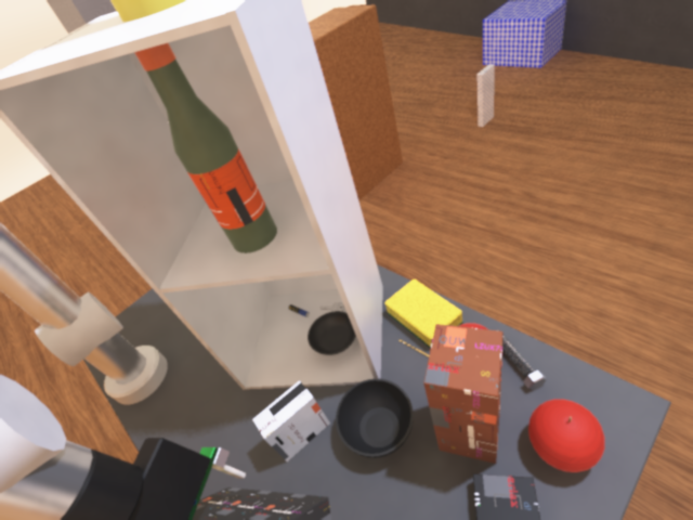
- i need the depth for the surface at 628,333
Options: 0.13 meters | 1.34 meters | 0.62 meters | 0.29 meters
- 1.34 meters
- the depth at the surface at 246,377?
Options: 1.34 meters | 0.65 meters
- 0.65 meters
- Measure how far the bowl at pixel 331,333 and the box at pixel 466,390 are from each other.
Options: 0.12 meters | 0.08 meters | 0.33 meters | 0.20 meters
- 0.33 meters
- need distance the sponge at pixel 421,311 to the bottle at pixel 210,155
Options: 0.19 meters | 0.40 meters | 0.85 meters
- 0.40 meters
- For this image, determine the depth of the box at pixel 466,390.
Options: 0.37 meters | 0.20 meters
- 0.37 meters
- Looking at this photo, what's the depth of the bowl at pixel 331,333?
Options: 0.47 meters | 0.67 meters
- 0.67 meters
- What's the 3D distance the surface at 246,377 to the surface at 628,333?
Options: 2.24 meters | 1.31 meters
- 1.31 meters
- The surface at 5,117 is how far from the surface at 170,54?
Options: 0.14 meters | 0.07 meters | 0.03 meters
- 0.14 meters
